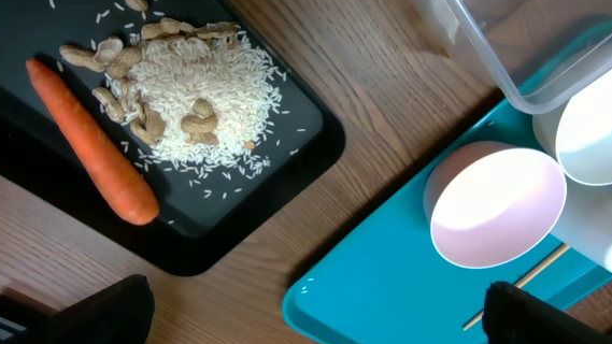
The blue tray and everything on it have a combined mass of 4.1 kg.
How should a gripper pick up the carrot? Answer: Grip it gently across the middle of its length, with the jaws on either side.
The point at (532, 40) is how far from the point at (366, 156) (mm)? No need to be exact. Leave out the unit. Answer: 163
What is the distance between the point at (101, 140) and the carrot at (90, 139), measured point to point (mm)? No need to be exact. Leave out the unit. Answer: 7
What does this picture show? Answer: A wooden surface holds a black tray with a carrot, white rice and peanuts in their shells, next to a blue tray with cups or bowls, a thin wooden stick and a clear plastic container.
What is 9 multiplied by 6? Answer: Fifty-four
From the camera's point of view, is the point at (418, 38) or the point at (366, 156) farther away? Answer: point at (366, 156)
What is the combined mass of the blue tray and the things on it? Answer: The combined mass is 4.1 kg.
